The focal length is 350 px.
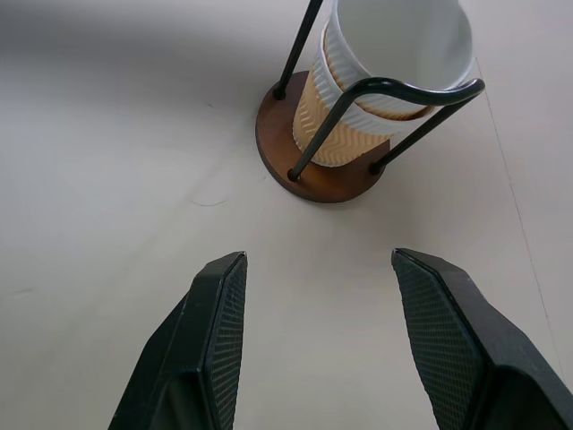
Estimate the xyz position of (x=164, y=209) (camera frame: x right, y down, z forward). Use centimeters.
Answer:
(-7.7, -0.4, 23.1)

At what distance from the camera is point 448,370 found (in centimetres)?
7.0

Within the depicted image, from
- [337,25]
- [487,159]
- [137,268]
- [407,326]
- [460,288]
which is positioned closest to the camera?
[460,288]

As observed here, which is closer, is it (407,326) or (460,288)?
(460,288)

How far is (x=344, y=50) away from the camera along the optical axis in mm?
160

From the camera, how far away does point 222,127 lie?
256mm

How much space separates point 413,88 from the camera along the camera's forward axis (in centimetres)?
14.4

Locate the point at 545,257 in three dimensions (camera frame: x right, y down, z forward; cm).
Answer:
(24.3, 3.9, 32.2)

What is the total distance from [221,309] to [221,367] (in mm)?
11

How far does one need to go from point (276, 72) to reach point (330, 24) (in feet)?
0.38

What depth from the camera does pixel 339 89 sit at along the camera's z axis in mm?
175

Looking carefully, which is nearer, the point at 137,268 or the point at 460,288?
the point at 460,288

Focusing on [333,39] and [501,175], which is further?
[501,175]

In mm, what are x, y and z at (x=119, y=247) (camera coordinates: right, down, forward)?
(-101, 20, 219)

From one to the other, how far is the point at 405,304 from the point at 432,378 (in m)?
0.02

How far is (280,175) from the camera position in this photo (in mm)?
250

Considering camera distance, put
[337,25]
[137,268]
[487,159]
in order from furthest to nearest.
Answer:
[487,159]
[137,268]
[337,25]

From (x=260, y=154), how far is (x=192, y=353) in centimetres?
20.7

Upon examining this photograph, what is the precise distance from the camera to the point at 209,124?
253mm

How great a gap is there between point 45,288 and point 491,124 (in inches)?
15.20

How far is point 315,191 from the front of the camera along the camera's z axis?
254mm

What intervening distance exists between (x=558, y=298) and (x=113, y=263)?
370 millimetres

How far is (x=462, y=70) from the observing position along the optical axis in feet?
0.56
